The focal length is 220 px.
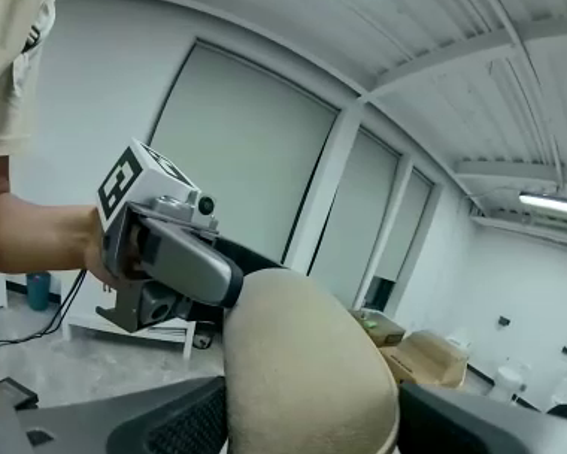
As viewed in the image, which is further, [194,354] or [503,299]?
[503,299]

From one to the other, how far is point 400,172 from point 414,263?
1331 millimetres

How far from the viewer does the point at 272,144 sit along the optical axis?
2.233 m

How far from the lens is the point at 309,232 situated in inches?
91.47

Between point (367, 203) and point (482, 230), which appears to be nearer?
point (367, 203)

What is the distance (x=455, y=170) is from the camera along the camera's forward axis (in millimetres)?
2665

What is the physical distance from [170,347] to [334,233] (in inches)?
80.06

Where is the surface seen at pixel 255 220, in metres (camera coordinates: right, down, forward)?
(-0.272, -0.069, 2.262)

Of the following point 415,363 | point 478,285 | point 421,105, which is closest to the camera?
point 415,363

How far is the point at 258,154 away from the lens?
2.203m

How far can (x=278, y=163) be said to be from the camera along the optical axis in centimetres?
227.2

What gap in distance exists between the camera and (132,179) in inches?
6.84

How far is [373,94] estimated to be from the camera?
208.0 cm

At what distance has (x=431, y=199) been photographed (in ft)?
9.907

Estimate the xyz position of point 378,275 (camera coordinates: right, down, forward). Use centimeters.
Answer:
(133.5, 65.9, 294.6)

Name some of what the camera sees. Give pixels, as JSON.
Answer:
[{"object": "case", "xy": [303, 389]}]

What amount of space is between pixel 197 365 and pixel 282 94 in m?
2.565

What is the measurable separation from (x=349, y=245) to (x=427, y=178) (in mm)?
1673
